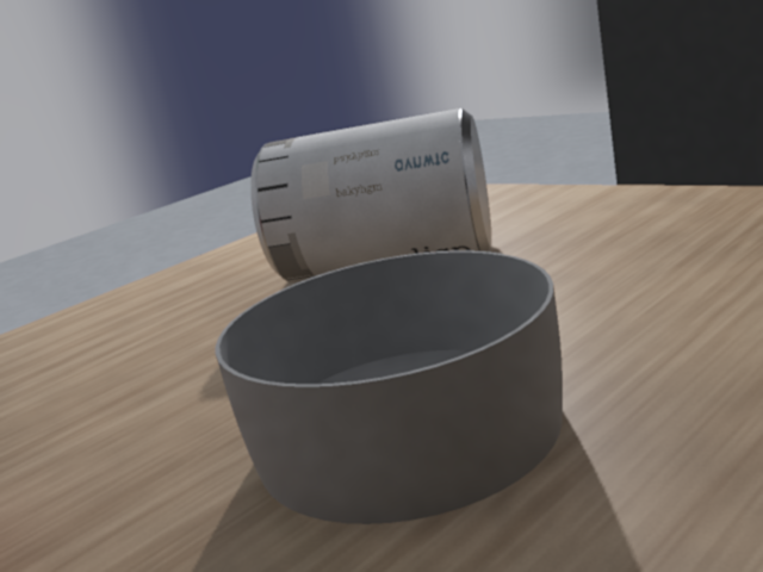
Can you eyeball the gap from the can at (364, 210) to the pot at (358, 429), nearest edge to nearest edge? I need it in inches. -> Roughly 3.6 inches.
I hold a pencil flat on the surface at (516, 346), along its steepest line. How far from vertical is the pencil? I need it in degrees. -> Roughly 0 deg.
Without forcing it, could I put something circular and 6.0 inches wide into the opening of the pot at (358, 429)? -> No.
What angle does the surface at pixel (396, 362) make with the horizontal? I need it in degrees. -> Roughly 1 deg.
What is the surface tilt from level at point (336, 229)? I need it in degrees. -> Roughly 84 deg.
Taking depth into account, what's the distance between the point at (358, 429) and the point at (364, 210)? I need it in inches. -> Roughly 7.7 inches.
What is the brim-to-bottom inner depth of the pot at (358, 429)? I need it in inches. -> Roughly 1.5 inches.
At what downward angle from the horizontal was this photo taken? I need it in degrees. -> Roughly 18 deg.
